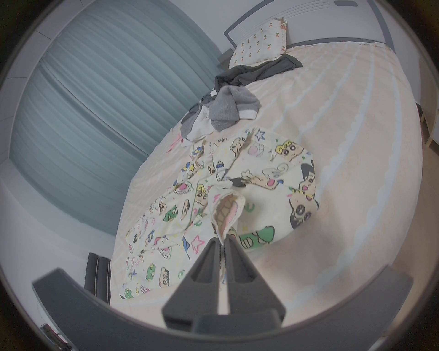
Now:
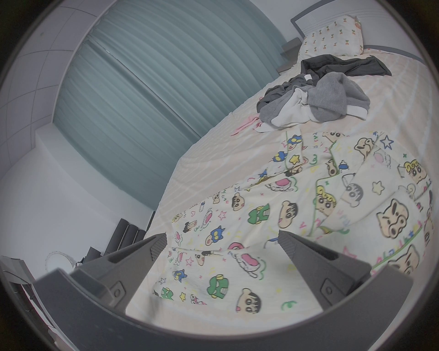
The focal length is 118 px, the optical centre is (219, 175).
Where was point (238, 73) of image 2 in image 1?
[177, 90]
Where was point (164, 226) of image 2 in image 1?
[123, 244]
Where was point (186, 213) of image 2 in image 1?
[135, 227]
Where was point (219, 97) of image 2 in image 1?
[161, 114]
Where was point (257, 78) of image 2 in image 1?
[195, 92]
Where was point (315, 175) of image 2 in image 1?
[201, 176]
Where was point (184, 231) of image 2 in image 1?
[133, 242]
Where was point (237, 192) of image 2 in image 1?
[160, 200]
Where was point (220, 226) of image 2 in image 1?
[153, 229]
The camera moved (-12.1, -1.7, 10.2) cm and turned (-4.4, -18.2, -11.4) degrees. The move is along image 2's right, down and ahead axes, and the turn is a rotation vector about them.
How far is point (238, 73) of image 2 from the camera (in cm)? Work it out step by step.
Same point in image 1: (177, 90)
Lens distortion: too large to triangulate
Depth by eye ≈ 106.3 cm
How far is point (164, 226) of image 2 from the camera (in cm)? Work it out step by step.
Same point in image 1: (123, 244)
Lens distortion: too large to triangulate
Depth by eye ≈ 50.1 cm
